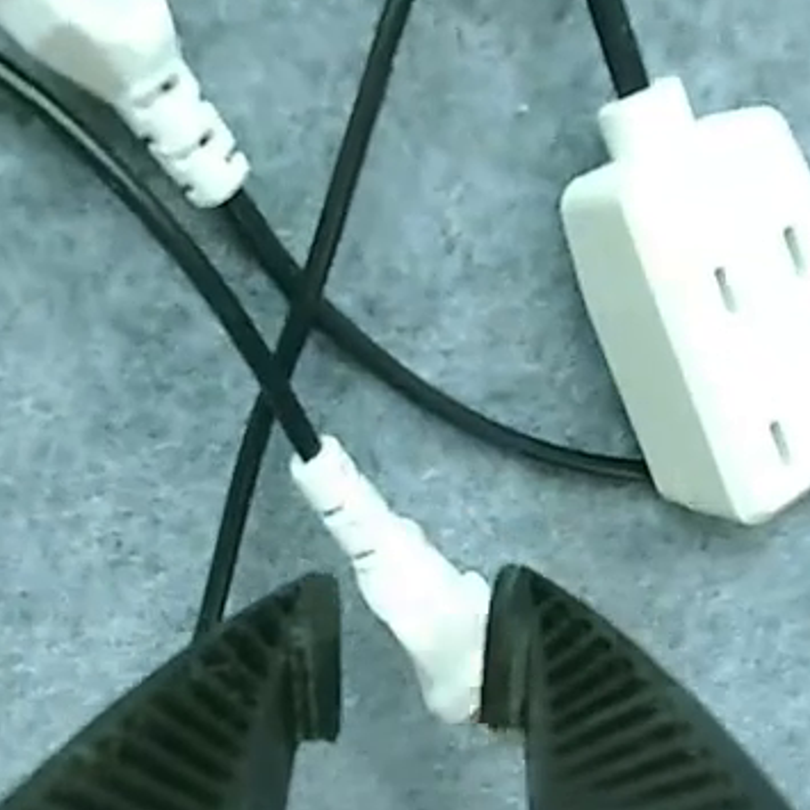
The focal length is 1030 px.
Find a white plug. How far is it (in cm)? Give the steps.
Pixel: (719, 293)
Opposite edges: (650, 88), (789, 503)
Apparent size = √((789 − 650)² + (503 − 88)²) = 438 px
Real size ≈ 5.9 cm
Depth = focal length × real size / apparent size = 1030 × 5.9 / 438 = 13.9 cm
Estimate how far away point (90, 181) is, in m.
0.13
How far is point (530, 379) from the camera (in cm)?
15.2
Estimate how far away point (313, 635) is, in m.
0.12
